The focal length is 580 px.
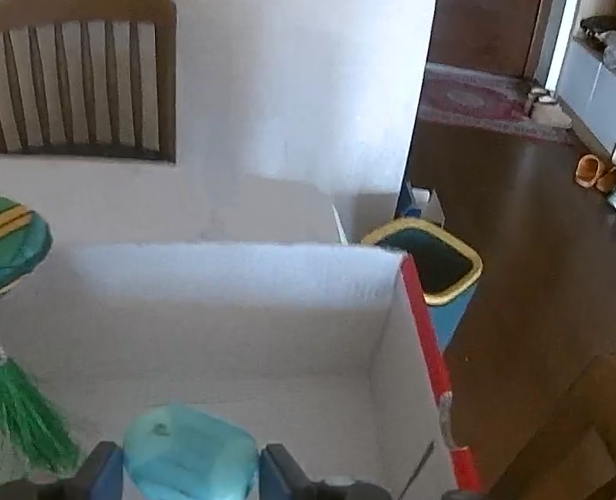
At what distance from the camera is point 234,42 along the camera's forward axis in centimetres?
114.8

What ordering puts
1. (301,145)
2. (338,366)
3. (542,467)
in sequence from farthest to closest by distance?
(301,145) > (542,467) > (338,366)

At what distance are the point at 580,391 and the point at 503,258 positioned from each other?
1.372 m

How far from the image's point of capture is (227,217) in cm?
49.8

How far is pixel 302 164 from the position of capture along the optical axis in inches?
53.44

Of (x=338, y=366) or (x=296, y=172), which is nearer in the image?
(x=338, y=366)

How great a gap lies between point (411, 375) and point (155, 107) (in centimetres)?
99.5

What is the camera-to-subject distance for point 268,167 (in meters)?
1.357

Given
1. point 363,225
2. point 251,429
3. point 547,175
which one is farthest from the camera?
point 547,175

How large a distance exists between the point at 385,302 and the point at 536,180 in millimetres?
2044

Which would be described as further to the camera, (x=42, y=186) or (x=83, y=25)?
(x=83, y=25)

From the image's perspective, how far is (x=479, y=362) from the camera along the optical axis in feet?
4.614

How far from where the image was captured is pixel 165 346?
1.119 ft

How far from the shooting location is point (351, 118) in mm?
1282

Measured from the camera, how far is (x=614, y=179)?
7.037ft

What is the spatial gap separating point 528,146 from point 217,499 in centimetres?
251.1

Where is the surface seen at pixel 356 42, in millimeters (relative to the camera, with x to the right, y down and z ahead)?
(114, -437, 1163)

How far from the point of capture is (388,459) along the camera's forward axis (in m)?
0.321

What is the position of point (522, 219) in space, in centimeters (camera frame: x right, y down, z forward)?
(75.8, -12.2, 193.1)

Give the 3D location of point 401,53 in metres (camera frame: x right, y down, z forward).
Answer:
(0.211, -0.423, 1.185)

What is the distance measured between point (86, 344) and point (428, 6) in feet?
3.431

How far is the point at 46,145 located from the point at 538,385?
1313mm

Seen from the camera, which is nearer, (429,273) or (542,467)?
(542,467)
